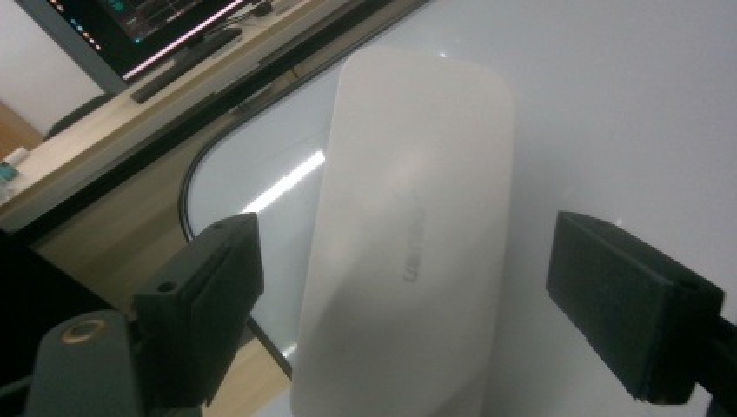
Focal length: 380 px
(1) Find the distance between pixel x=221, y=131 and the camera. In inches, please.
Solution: 5.6 in
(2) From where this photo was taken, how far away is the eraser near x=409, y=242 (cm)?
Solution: 12.8 cm
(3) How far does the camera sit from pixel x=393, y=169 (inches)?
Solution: 5.1 in
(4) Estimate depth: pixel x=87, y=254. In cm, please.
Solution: 118.7 cm
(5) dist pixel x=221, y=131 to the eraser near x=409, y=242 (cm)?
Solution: 8.1 cm
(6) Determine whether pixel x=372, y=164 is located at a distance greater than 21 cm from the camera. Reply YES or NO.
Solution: NO
